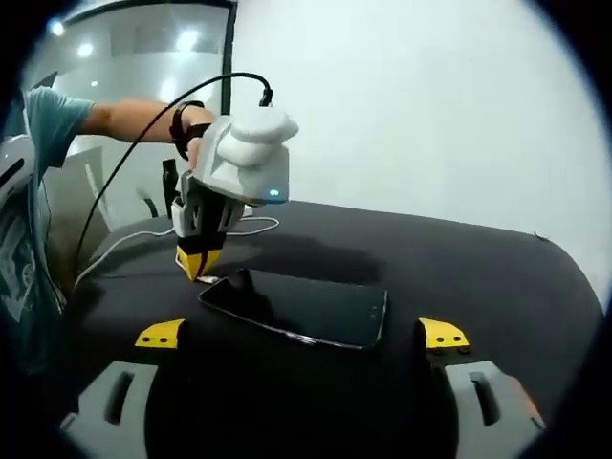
Which is the far one, the spot at pixel <421, 316> or the spot at pixel <190, 234>?
The spot at pixel <190, 234> is the farther one.
Which is the far one, the spot at pixel <392, 363> or the spot at pixel <320, 161>?
The spot at pixel <320, 161> is the farther one.
Which is the far one, the spot at pixel <355, 190> or the spot at pixel <373, 338>?
The spot at pixel <355, 190> is the farther one.
Need depth of the spot at pixel <158, 160> from the camera. In cm, please.
Approximately 80.9 cm.
